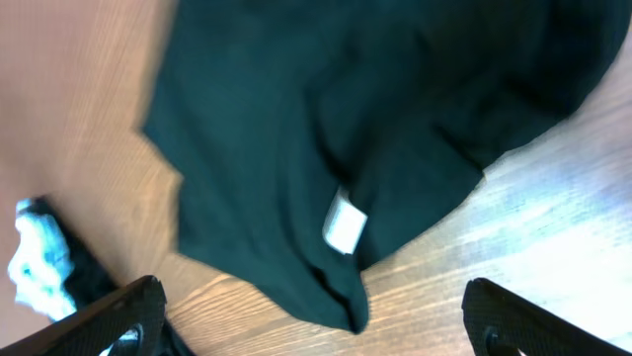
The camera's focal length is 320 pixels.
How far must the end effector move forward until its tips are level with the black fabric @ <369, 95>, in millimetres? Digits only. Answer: 129
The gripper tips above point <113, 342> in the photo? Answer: Yes.
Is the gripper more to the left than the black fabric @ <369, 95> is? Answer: Yes.
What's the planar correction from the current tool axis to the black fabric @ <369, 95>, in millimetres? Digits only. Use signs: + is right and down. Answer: 34, -35
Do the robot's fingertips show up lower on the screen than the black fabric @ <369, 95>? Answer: Yes.
